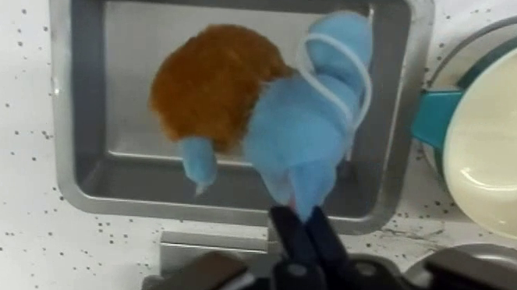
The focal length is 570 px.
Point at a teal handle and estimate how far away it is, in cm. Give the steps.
Position in the image: (438, 100)
Edge pixels: (424, 142), (443, 90)
Size in the image = √((443 - 424)² + (142 - 90)²) = 55 px
True size ≈ 3.0 cm
Distance = focal length · true size / size in the image = 570 · 3.0 / 55 = 31.1 cm
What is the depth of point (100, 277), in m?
0.465
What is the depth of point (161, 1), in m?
0.445
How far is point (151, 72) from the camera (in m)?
0.467
